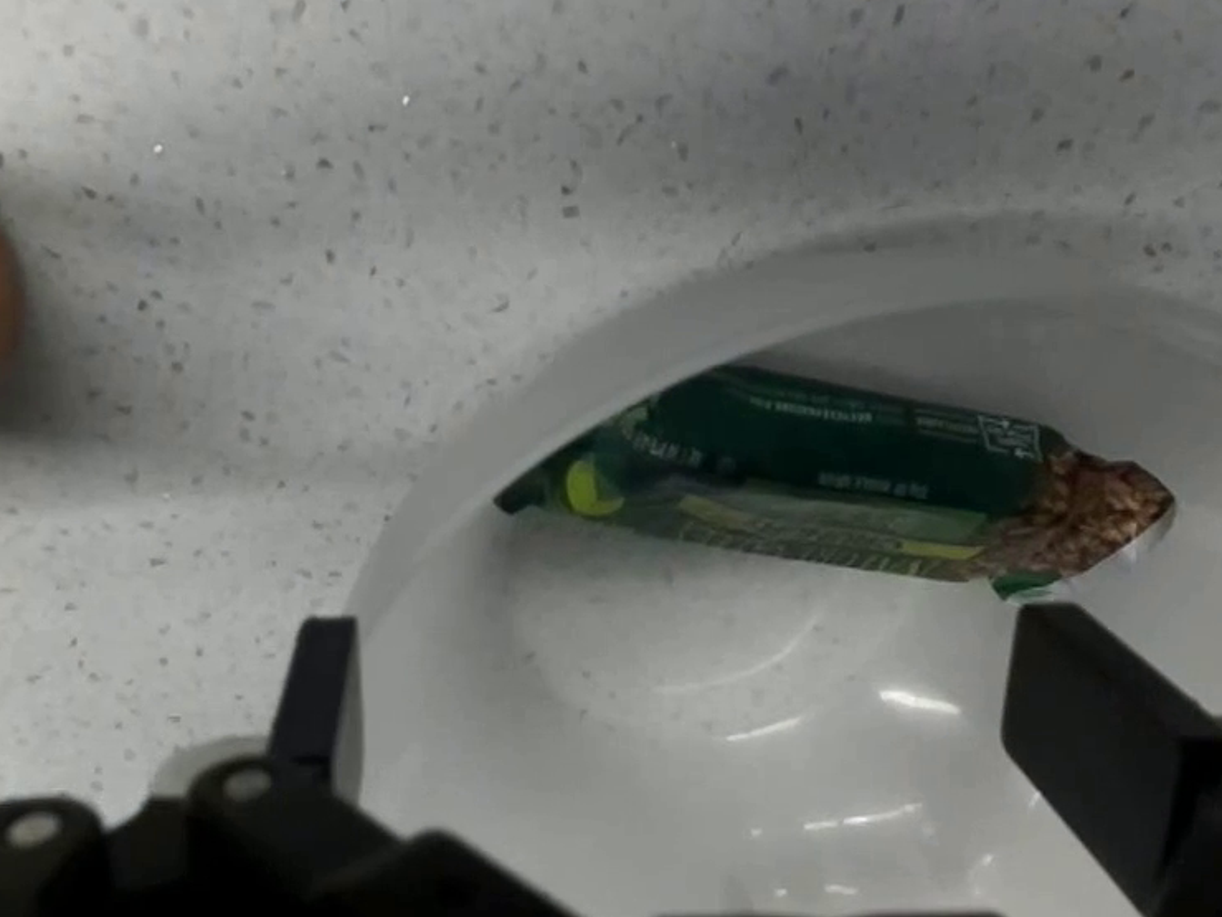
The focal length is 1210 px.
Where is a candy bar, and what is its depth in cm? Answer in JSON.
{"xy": [811, 471], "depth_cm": 23.1}
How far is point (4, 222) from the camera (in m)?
0.232
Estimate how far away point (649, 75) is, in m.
0.233
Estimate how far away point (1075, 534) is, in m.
0.246
